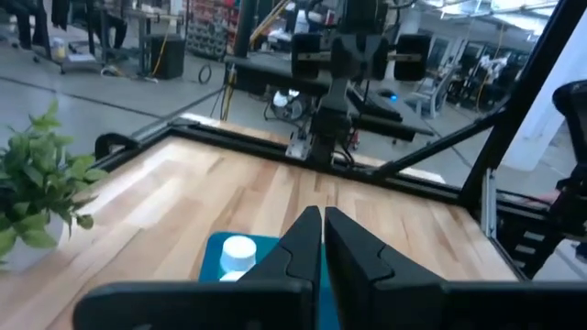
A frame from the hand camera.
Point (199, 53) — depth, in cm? About 460 cm
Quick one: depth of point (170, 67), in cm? About 386 cm
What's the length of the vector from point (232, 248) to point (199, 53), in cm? About 489 cm
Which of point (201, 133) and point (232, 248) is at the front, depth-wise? Point (232, 248)
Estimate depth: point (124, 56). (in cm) About 375 cm
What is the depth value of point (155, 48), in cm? About 363 cm
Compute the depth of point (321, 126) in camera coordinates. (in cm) About 65 cm
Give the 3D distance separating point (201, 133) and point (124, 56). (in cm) About 384 cm
